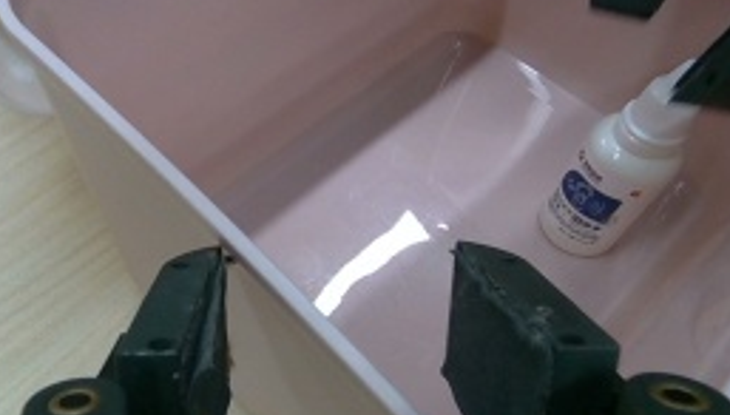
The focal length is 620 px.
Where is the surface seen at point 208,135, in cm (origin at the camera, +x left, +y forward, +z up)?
(5.9, 22.9, 2.7)

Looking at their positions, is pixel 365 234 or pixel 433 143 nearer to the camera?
pixel 365 234

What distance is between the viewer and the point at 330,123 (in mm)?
274

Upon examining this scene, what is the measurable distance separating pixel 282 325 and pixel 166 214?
0.120 ft

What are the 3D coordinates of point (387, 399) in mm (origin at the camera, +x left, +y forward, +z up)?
(-3, 78, -24)

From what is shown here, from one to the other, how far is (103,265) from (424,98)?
0.522 ft

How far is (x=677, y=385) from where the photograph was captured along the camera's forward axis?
70mm

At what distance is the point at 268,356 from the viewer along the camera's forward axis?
120 mm

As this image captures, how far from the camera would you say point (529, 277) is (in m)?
0.090

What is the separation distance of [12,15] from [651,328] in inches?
8.76

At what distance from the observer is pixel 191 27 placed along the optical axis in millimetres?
194

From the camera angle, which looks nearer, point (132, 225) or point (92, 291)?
point (132, 225)

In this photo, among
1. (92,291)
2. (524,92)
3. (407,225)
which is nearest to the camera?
(92,291)

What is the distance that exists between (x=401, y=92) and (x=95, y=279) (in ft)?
0.518

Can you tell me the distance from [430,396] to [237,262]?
0.458 ft

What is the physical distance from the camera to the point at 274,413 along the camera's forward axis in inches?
6.63

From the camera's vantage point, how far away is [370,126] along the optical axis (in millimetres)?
277

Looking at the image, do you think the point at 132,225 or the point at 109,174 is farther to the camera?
the point at 132,225

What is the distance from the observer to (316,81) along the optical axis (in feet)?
0.857

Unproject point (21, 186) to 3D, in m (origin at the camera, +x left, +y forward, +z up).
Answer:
(0.143, 0.242, 0.009)

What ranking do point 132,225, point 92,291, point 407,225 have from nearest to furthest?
point 132,225, point 92,291, point 407,225

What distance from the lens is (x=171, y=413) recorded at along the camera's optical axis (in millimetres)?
67

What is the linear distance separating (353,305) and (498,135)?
108 millimetres
